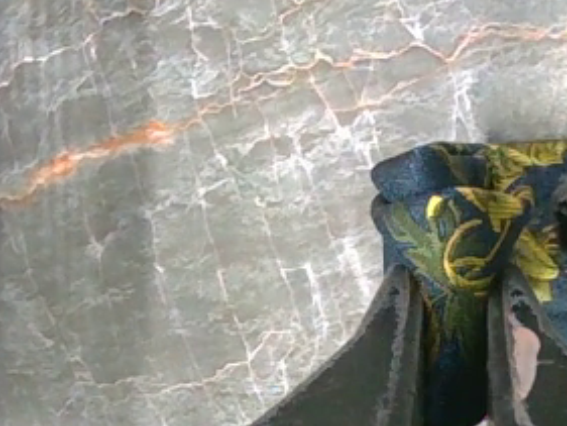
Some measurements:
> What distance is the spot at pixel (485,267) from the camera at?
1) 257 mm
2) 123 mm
2)
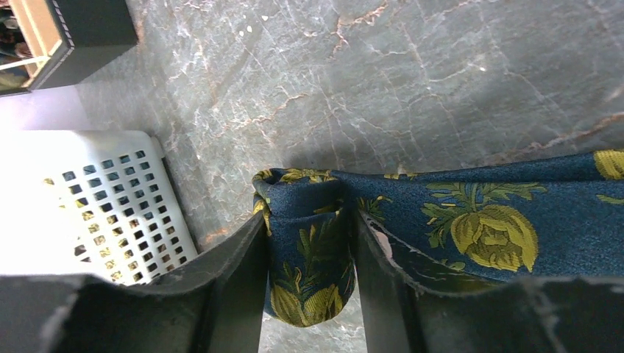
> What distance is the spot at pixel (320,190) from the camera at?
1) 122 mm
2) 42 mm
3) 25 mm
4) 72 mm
1)
